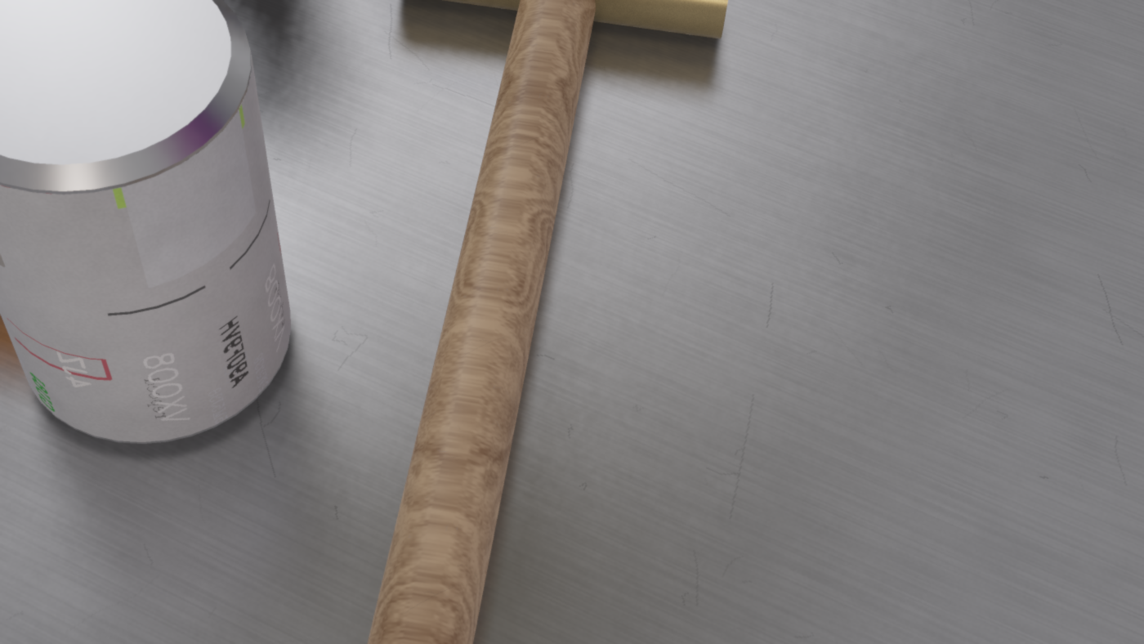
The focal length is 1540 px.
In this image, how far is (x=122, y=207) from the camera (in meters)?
0.34

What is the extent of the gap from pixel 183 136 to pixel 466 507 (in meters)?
0.11

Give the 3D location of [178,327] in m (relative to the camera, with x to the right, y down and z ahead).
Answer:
(-0.096, 0.001, 0.377)

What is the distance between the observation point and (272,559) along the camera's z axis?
39.8 centimetres

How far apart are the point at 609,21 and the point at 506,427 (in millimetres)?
173

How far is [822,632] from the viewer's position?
0.40 m

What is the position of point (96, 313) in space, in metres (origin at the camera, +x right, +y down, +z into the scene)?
(-0.112, -0.002, 0.365)

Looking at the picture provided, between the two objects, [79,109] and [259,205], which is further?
[259,205]

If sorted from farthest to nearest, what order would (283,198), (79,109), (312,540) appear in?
(283,198), (312,540), (79,109)

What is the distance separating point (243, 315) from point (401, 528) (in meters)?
0.07

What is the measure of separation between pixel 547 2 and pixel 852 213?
0.12 meters

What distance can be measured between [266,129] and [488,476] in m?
0.16

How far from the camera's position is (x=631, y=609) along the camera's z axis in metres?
0.40

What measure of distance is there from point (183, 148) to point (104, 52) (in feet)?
0.11

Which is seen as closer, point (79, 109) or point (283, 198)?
point (79, 109)

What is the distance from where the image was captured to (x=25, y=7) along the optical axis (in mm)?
356

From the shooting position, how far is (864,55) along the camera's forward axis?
1.712 feet

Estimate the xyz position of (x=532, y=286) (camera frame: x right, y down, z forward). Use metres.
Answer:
(-0.011, -0.010, 0.430)

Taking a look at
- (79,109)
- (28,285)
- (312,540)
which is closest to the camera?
(79,109)

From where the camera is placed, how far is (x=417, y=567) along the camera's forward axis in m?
0.37

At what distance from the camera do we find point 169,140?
335mm

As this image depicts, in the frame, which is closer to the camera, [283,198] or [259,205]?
[259,205]

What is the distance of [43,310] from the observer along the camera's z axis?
36.8cm
